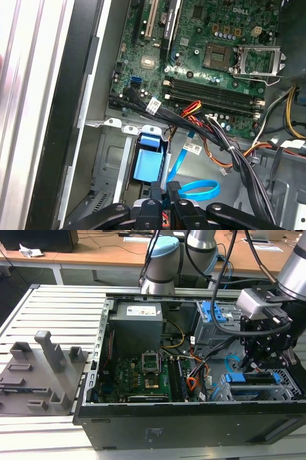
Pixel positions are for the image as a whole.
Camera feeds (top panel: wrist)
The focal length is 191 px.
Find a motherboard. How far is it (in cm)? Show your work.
Position in the image: (215, 62)
Edge pixels: (122, 40), (270, 71)
Size in the image = √((270 - 122)² + (71 - 40)²) = 151 px
Physical size ≈ 24.1 cm
Distance = focal length · physical size / size in the image = 191 · 24.1 / 151 = 30.5 cm
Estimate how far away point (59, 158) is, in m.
0.15
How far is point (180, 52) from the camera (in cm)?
30.7
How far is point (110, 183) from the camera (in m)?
0.32
